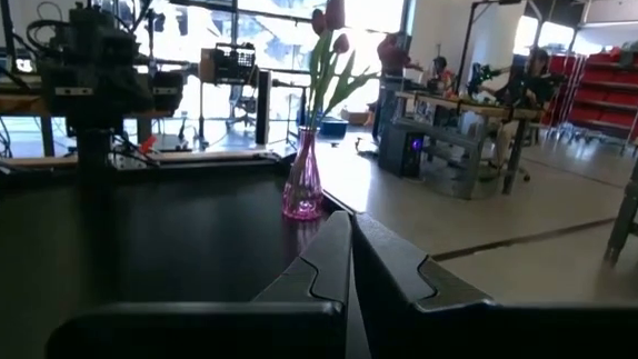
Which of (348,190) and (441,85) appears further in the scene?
(441,85)

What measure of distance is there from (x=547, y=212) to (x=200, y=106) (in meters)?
3.835

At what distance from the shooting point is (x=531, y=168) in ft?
14.617

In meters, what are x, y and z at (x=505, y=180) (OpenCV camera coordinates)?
(1.807, 0.009, 3.464)

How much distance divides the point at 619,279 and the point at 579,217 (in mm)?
1027

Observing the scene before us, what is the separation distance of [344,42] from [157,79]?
0.964ft

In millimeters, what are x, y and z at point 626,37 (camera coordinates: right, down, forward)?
(4478, -2070, 5077)

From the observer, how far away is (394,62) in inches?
21.67

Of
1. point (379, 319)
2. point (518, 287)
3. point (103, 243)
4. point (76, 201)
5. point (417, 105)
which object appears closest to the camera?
point (379, 319)

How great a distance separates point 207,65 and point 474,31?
300.3 cm

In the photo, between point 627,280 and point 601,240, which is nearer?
point 627,280

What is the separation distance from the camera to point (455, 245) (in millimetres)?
2381

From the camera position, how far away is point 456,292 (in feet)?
0.198

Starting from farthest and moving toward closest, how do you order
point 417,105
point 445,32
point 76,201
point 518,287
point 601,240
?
1. point 445,32
2. point 417,105
3. point 601,240
4. point 518,287
5. point 76,201

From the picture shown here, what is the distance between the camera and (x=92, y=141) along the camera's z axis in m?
0.639

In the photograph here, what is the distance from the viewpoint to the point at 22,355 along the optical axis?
28.8 centimetres

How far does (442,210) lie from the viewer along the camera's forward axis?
2.954m

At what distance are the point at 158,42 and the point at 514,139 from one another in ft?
14.055

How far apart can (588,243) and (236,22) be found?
4605 millimetres

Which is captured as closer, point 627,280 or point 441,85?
point 627,280

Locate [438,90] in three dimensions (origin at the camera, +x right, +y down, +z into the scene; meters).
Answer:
(1.279, -0.953, 3.810)

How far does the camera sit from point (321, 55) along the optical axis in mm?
527

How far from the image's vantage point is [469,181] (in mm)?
3284
